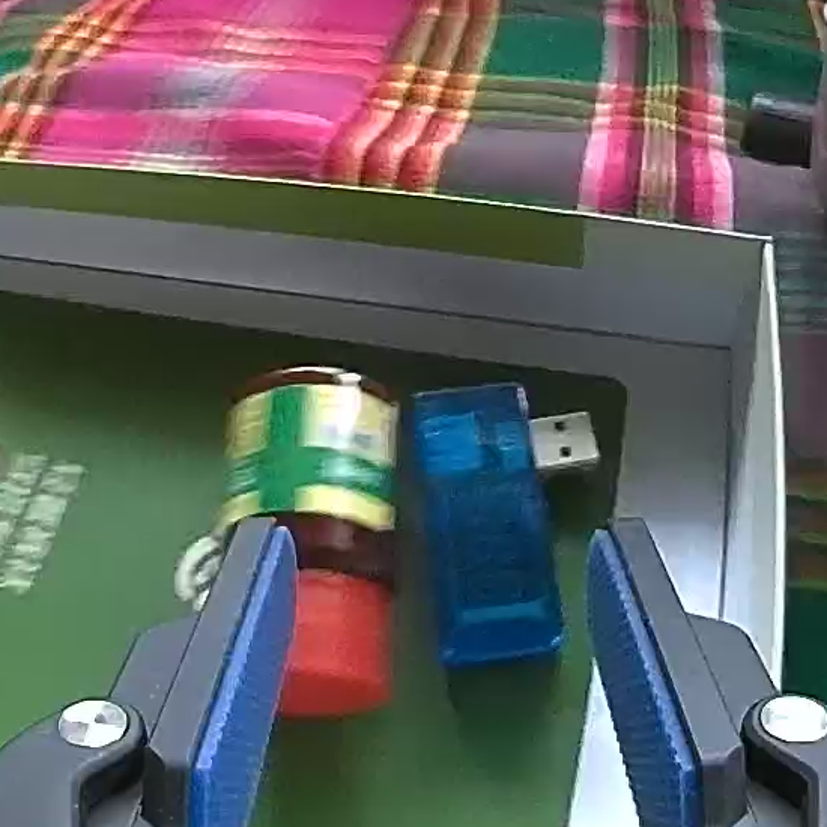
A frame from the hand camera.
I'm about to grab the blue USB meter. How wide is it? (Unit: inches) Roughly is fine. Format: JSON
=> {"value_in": 1}
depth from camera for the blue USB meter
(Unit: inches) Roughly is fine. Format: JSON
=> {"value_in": 6}
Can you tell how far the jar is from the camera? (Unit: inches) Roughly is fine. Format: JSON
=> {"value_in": 6}
